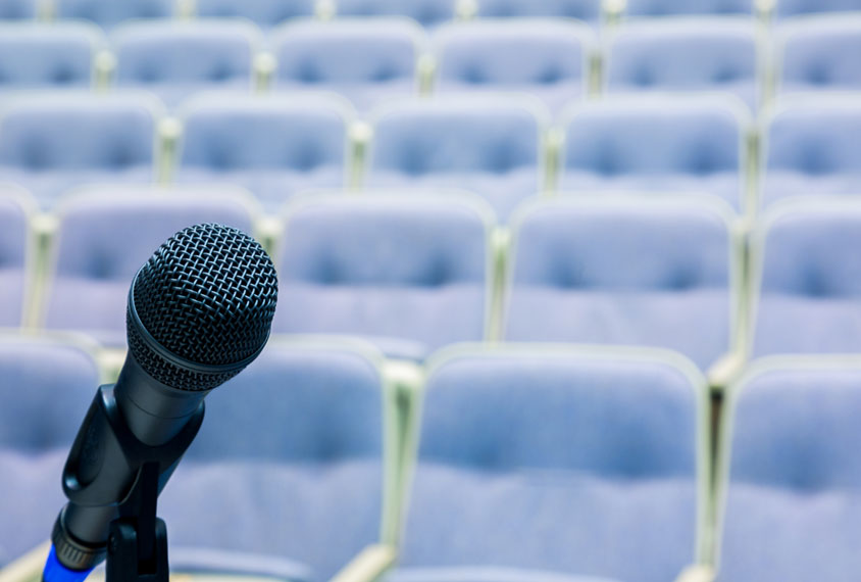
From this photo, how wide is the chair backrest @ (288,457)? -> 1.4 feet
Estimate the camera's range to the blue chair @ (626,275). -> 9.2 feet
Find the distance between the chair backrest @ (288,457) and the camera. -> 7.7 feet
